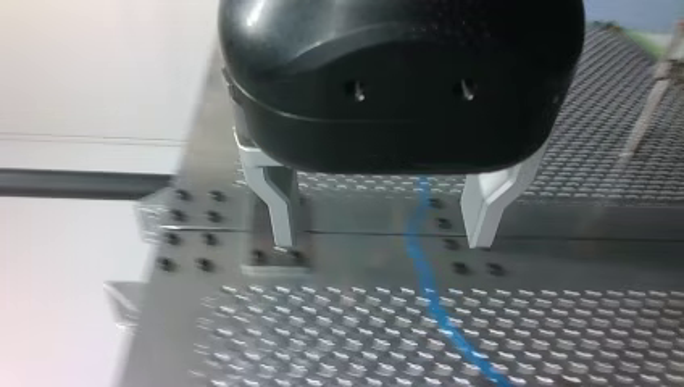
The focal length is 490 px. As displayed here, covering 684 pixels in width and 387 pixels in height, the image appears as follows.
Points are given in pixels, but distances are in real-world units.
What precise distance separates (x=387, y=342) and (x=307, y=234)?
0.128 m

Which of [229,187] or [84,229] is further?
[84,229]

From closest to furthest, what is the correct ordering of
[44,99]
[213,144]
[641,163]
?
[213,144], [641,163], [44,99]

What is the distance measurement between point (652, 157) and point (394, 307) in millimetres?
439

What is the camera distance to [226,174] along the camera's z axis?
493mm

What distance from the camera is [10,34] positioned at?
1.441 meters

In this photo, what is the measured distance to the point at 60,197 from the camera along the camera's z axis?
514 mm

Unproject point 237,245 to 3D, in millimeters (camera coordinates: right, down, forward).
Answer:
(-93, 31, 414)

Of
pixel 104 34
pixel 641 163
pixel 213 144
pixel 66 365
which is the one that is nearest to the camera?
pixel 213 144

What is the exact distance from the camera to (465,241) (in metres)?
0.448

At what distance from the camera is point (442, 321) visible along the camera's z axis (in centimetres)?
37.2

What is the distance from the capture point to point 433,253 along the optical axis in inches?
16.98

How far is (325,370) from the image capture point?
1.080 ft

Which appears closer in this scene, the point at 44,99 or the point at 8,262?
the point at 8,262

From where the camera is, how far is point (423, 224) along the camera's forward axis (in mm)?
461

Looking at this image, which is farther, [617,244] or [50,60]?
[50,60]

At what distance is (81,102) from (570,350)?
1.661 metres

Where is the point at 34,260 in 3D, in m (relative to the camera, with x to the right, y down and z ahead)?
(-0.725, 0.120, 1.139)

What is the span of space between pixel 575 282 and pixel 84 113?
164.0 centimetres

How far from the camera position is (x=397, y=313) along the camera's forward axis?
1.228ft

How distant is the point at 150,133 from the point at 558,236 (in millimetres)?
1507

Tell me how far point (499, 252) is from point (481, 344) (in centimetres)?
10.9

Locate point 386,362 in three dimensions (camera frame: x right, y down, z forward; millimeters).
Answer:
(27, 106, 339)
